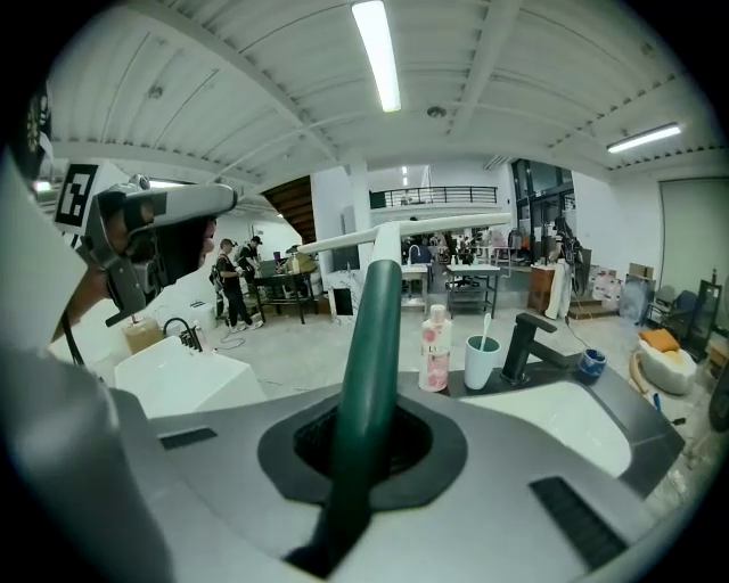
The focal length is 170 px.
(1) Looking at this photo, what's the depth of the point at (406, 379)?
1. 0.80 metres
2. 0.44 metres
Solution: 2.
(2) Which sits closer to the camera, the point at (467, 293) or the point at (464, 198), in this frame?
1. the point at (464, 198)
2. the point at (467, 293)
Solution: 2.
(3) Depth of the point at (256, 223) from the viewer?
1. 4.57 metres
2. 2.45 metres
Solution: 1.
